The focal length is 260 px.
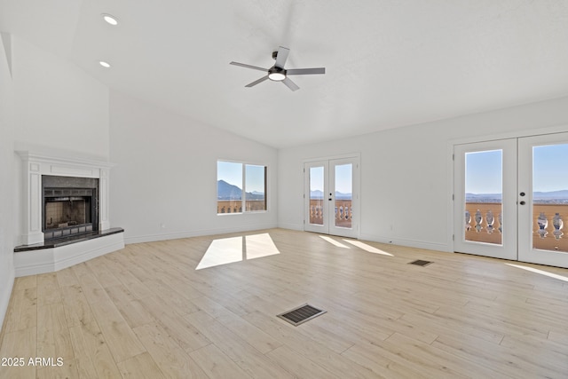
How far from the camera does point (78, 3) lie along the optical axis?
324 cm

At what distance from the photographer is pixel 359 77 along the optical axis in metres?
3.96

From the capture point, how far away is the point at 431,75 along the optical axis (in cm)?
368

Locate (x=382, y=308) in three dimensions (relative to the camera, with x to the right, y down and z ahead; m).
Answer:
(0.96, 1.16, 2.57)

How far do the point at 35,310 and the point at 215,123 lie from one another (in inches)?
204

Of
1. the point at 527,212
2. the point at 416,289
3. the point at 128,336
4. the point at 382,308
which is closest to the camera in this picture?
the point at 128,336

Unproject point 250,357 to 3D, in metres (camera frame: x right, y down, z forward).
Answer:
(-0.23, 1.15, 1.81)

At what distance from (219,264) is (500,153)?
505 centimetres

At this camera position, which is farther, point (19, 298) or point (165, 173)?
point (165, 173)

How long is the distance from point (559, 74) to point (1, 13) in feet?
23.5

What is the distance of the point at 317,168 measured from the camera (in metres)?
7.39

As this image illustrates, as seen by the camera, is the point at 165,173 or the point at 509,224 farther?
the point at 165,173

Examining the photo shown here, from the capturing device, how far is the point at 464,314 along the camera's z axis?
2434 millimetres

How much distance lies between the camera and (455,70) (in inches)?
137

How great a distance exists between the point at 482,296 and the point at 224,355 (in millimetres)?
2783

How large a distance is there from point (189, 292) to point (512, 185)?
5209 mm

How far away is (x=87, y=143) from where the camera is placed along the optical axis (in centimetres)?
500

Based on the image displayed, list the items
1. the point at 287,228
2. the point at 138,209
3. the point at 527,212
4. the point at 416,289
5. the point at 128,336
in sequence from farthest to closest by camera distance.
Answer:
1. the point at 287,228
2. the point at 138,209
3. the point at 527,212
4. the point at 416,289
5. the point at 128,336

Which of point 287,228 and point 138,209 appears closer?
point 138,209

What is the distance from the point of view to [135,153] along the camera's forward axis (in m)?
5.78

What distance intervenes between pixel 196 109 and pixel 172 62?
1.84m

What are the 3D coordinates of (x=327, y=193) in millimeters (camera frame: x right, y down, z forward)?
(1188, 120, 7141)

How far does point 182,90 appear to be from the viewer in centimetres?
514
